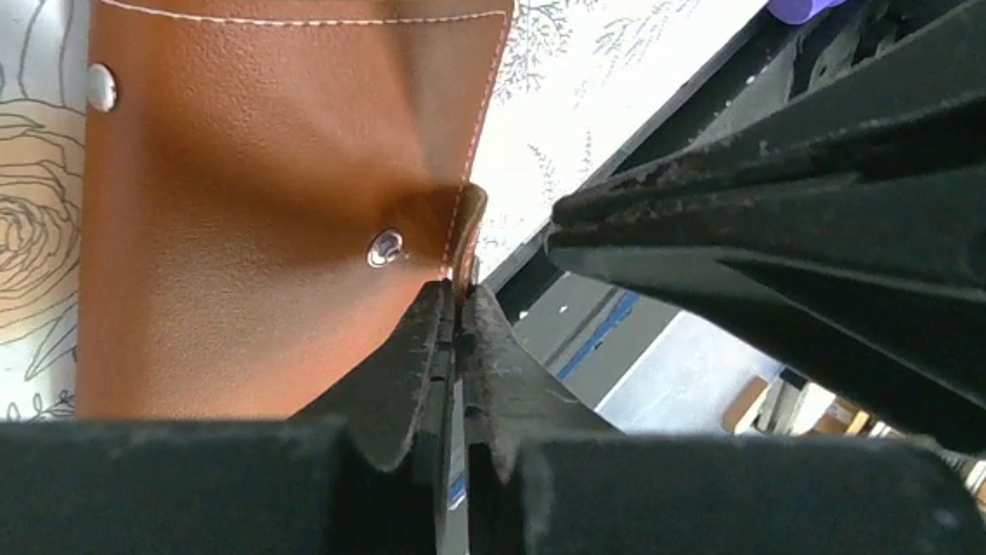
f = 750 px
In the left-right direction, the small metal snap stud at (97,75) is displaced from the claw by 1.9in left.
The scene depth at the small metal snap stud at (97,75) is 4.1in.
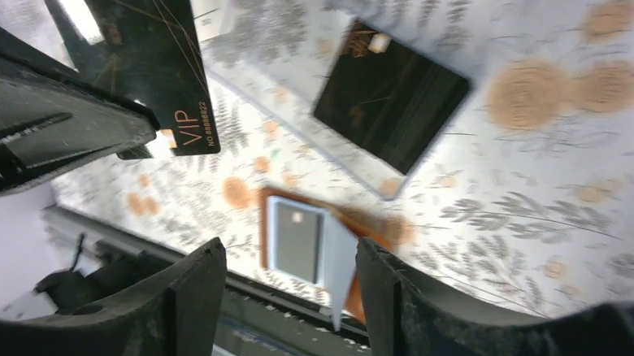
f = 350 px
In the left-right direction, the black card at (393,95) is displaced from the claw by 2.9in right.
The scene depth at the black card at (393,95) is 10.1in.
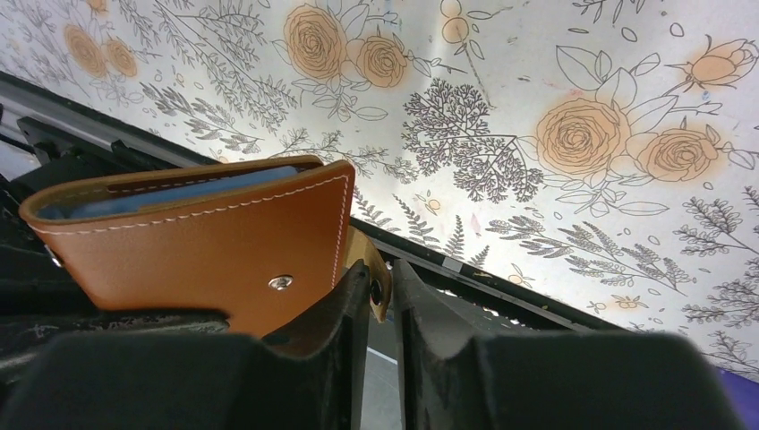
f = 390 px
In the left-right direction, the card holder at (235,251) is displaced from the claw by 1.7in left.
The scene depth at the card holder at (235,251) is 4.5in.
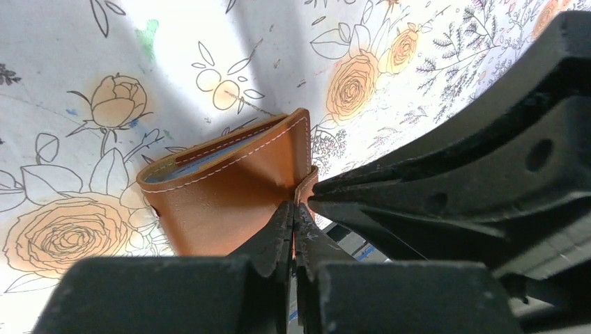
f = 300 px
In the left-right direction, the card holder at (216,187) is displaced from the claw by 1.2in left.
The scene depth at the card holder is 4.8in.
